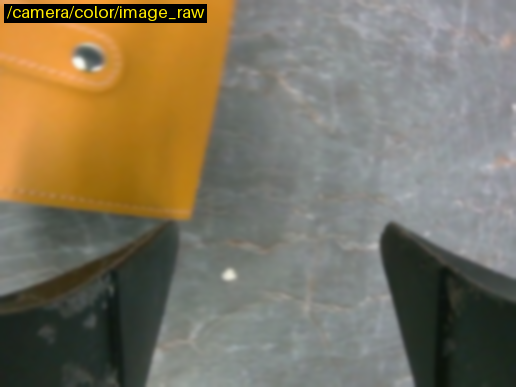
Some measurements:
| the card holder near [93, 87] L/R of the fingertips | left |
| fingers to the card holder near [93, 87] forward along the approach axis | 1.0 in |
